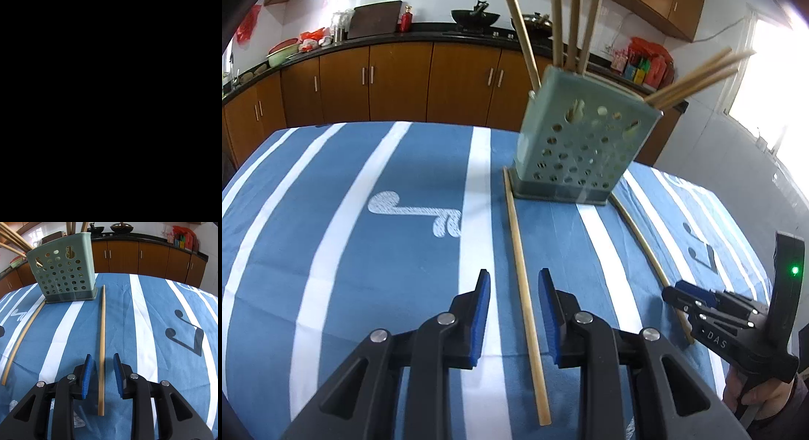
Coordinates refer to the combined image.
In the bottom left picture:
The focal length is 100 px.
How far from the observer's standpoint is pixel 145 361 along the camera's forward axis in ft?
0.421

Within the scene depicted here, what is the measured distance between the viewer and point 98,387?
0.359 ft

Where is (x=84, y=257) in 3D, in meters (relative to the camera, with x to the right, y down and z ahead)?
(-0.039, -0.125, 0.142)

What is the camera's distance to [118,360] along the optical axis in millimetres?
101

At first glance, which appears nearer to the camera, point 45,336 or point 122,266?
point 45,336

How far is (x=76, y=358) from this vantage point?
0.134 meters

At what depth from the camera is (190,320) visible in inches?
6.81

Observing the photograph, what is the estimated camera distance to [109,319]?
0.177 meters

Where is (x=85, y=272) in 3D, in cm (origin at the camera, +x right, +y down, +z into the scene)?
(-4.2, -10.8, 16.7)

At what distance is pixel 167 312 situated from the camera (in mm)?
186

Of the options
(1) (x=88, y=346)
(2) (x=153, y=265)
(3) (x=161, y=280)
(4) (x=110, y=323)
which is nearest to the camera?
(1) (x=88, y=346)

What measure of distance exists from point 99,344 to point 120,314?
7.0 centimetres

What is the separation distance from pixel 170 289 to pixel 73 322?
285 mm

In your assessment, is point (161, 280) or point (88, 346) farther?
point (161, 280)

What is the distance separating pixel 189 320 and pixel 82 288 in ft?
0.785

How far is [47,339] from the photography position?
15.4 cm

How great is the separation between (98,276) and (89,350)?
0.847 ft
